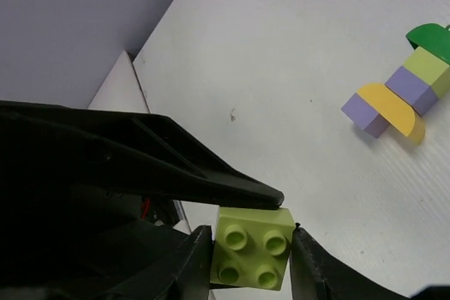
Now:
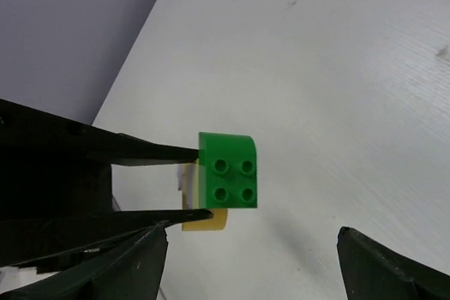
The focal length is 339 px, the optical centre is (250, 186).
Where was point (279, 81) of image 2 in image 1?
[379, 22]
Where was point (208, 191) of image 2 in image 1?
moved
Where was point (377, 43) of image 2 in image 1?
out of view
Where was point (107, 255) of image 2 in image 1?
on the gripper
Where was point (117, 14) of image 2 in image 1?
out of view
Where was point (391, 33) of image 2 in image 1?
out of view
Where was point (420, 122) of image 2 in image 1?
out of view
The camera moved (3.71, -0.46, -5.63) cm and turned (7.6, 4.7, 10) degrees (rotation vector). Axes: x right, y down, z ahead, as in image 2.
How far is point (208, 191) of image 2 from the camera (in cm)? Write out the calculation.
Match in image 1: it moved, so can't triangulate
Depth: about 19.2 cm
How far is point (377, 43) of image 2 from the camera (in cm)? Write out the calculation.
Match in image 1: out of view, so can't triangulate
Depth: about 33.6 cm
